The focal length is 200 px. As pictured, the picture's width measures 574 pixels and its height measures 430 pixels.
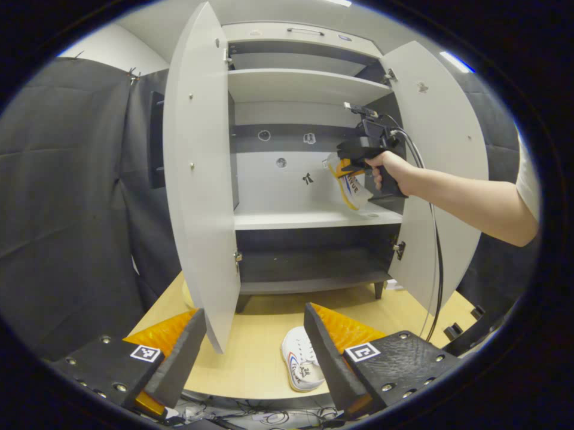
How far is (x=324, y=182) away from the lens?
25.07 inches

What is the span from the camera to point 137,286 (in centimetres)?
64.5

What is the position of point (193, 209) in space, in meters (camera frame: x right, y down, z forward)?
(-0.098, -0.007, 0.184)

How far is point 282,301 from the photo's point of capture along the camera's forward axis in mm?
545

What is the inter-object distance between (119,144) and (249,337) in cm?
91.1

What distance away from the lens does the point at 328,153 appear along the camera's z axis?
23.90 inches

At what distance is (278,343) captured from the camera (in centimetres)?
37.4

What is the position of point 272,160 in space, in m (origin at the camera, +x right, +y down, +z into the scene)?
(-0.044, -0.203, 0.601)

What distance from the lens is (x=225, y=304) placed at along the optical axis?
11.36 inches

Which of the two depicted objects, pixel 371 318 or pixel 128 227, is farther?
pixel 128 227

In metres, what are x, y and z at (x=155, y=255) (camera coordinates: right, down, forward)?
(-0.538, 0.194, 0.637)

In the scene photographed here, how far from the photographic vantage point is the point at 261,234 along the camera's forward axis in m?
0.663

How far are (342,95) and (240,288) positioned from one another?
0.705m

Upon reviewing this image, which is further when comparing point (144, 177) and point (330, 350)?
point (144, 177)

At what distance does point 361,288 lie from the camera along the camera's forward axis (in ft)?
1.973

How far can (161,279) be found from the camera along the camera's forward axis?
2.198ft

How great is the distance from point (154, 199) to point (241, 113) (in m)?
0.496

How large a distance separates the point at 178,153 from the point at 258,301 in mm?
545

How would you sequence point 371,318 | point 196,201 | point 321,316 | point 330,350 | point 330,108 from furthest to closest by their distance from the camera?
point 330,108 → point 371,318 → point 196,201 → point 321,316 → point 330,350

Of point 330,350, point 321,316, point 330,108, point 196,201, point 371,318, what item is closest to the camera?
point 330,350

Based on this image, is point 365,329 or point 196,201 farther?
point 196,201

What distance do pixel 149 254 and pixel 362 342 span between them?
825 mm

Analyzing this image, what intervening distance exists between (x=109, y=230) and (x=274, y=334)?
2.545 feet
